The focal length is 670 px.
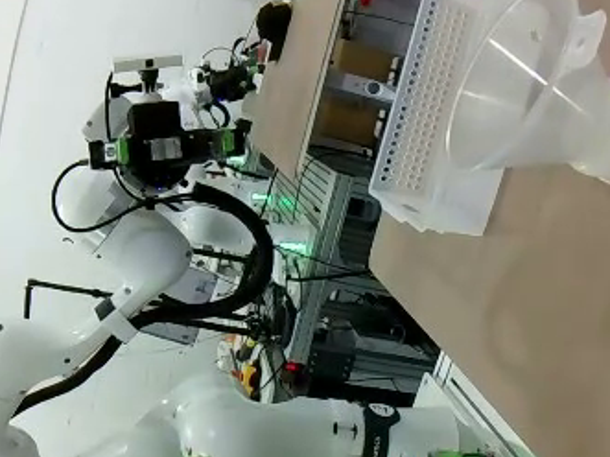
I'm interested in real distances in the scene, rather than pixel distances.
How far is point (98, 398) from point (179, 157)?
12.554 feet

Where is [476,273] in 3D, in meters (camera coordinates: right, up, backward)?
(0.186, -0.046, -0.709)

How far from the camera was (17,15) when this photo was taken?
4.050 meters

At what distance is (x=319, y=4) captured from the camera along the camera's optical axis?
6.406 feet

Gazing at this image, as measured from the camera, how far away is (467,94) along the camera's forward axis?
1.065 ft

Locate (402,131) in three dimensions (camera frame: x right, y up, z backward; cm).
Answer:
(12.8, 12.9, -87.2)

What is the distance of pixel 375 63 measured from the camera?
144.39 inches

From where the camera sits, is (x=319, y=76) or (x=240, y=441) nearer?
(x=240, y=441)

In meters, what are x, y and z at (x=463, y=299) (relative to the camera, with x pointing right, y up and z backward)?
(0.176, -0.076, -0.726)

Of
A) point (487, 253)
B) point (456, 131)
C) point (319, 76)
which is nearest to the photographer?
point (456, 131)

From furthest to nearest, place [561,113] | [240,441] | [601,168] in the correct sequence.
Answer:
[240,441] > [601,168] > [561,113]

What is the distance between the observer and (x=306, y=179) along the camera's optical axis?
2.203 m

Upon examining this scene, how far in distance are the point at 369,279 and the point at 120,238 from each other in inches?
54.69

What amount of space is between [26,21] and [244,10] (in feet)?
4.858

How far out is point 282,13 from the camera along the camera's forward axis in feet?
8.150

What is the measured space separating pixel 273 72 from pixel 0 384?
1.967m

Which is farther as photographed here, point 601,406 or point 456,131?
point 601,406

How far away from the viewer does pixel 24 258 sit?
4.497m

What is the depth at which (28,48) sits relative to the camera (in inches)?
162.52

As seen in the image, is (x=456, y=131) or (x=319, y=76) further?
(x=319, y=76)

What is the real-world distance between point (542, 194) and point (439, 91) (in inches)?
11.29

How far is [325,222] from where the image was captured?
1.966m

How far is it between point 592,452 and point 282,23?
227.0cm
